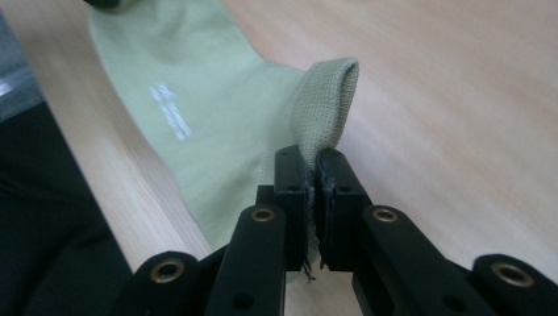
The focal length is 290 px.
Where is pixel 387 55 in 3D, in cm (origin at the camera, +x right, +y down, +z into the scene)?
(7.4, -6.9, 19.3)

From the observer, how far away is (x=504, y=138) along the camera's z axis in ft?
0.53

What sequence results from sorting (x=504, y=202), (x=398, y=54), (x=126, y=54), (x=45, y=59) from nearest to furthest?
(x=504, y=202) → (x=126, y=54) → (x=398, y=54) → (x=45, y=59)

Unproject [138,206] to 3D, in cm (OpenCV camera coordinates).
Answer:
(-8.1, 2.8, 16.6)

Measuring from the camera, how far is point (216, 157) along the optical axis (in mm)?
130

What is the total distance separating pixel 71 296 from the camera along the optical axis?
18.5 cm

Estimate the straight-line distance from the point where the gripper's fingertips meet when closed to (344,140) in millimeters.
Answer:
68

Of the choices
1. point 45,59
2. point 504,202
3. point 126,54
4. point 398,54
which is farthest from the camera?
point 45,59

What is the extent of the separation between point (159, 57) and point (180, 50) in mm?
13

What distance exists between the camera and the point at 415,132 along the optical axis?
0.17m

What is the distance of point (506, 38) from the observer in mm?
190

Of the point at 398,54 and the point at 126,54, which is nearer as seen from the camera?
the point at 126,54

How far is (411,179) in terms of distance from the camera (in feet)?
0.52

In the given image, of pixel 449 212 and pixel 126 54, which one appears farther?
pixel 126 54

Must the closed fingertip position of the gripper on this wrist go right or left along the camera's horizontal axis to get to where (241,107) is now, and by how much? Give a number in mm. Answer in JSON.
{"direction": "left", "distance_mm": 28}

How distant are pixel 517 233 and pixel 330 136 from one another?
0.12 metres

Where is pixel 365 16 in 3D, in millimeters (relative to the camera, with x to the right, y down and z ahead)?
(64, -104, 209)

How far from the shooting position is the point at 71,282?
7.42 inches

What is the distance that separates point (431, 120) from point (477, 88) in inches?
1.52

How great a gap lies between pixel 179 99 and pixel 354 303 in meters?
0.14

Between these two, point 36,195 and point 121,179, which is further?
point 36,195

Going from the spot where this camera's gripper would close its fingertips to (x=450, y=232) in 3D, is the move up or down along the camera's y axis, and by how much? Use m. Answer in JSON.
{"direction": "down", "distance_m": 0.032}

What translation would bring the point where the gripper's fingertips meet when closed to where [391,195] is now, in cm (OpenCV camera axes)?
(5.3, 1.4, 4.3)

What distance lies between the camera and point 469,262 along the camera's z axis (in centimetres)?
13.9

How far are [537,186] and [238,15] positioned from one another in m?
0.22

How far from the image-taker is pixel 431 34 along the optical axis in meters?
0.20

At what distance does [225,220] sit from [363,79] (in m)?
0.13
